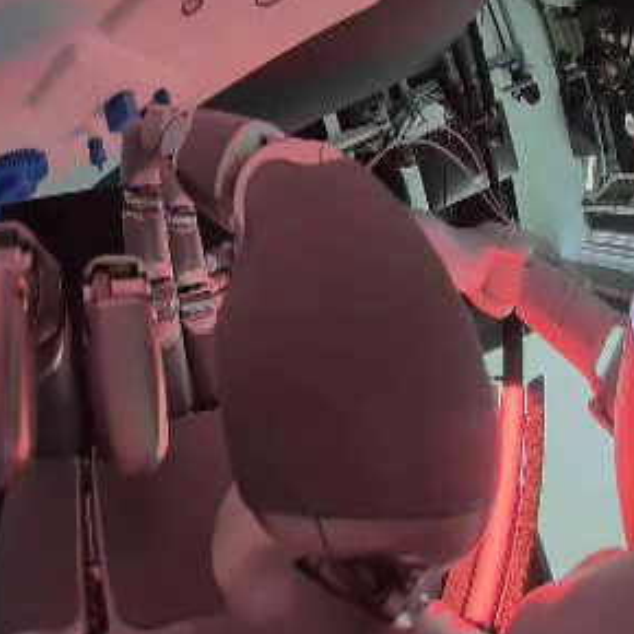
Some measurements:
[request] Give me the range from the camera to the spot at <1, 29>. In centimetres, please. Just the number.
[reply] 4.3
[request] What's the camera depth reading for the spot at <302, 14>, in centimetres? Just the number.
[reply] 16.6
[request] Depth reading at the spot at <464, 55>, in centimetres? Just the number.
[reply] 48.0
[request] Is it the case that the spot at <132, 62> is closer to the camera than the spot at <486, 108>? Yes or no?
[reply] yes
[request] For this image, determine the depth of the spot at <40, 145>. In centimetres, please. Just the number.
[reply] 13.5
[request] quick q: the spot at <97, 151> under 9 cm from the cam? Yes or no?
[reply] no
